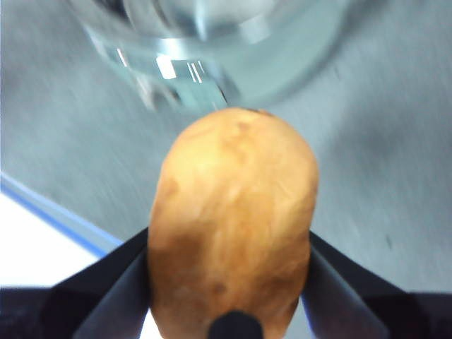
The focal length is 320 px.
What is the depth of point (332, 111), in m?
0.322
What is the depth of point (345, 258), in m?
0.102
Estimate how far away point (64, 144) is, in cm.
36.9
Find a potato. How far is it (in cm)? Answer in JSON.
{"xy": [233, 226], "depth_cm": 8.4}
